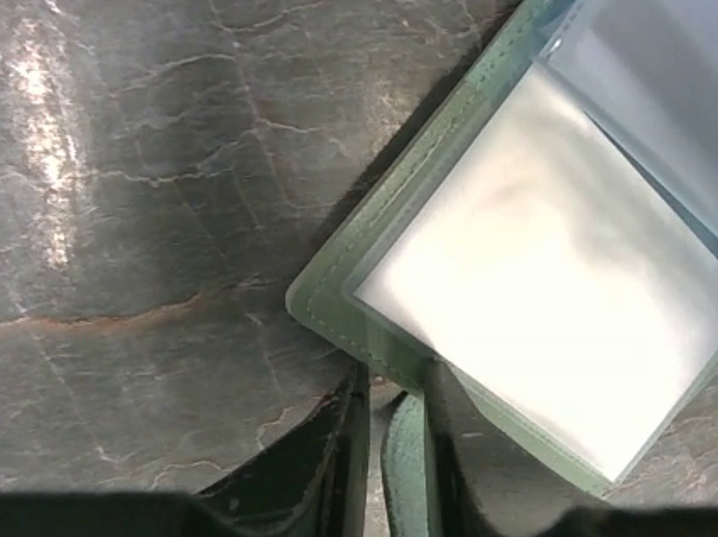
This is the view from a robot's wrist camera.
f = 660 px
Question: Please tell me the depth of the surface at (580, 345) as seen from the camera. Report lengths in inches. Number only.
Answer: 6.0

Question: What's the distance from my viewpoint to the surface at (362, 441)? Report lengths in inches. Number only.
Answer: 4.4

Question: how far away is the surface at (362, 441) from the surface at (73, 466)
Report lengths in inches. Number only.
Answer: 2.7

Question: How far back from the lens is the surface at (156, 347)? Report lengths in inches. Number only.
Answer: 5.4

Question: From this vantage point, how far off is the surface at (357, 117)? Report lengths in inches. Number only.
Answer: 5.1

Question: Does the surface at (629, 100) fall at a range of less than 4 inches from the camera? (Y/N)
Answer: N

